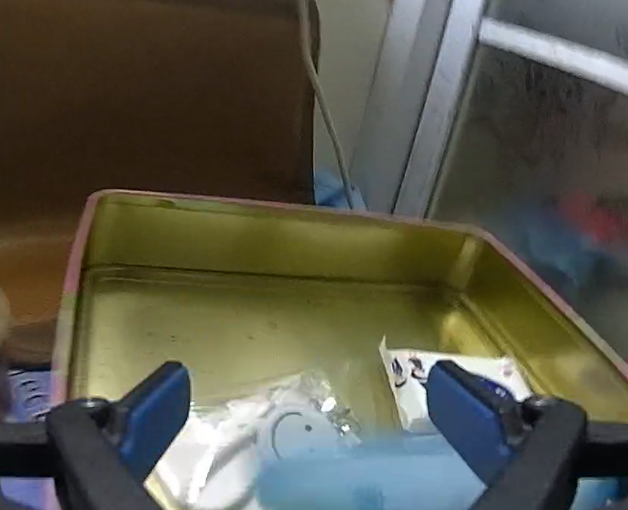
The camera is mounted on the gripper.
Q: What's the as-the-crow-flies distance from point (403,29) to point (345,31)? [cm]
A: ~6.8cm
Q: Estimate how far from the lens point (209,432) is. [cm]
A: Roughly 25.9cm from the viewpoint.
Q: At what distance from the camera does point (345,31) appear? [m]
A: Its depth is about 0.565m.
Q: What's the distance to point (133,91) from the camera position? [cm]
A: Estimated at 41.3cm.
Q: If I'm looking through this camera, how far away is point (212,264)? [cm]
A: That's 39.0cm.
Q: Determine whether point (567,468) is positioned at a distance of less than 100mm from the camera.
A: Yes
